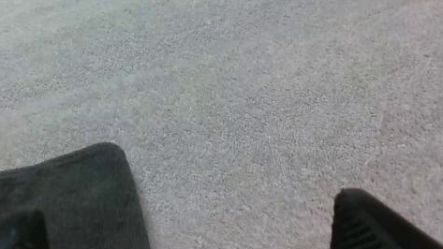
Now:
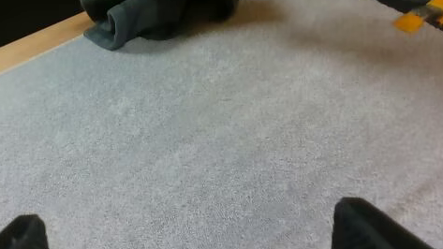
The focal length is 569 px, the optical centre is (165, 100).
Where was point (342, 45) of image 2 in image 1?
out of view
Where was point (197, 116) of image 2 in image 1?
out of view
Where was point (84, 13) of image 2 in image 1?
out of view
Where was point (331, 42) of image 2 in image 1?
out of view
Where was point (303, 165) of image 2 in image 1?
out of view
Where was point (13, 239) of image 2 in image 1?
on the gripper
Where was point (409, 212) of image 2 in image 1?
out of view
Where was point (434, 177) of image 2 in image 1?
out of view
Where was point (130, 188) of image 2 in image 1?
[362, 28]
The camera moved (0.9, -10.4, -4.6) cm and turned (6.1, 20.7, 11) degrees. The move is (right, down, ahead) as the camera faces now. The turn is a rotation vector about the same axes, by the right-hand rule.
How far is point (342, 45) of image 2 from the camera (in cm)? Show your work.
In image 1: out of view, so can't triangulate
Depth by eye ≈ 71.1 cm
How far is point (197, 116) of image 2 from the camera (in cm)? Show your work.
In image 1: out of view, so can't triangulate
Depth by eye ≈ 62.1 cm
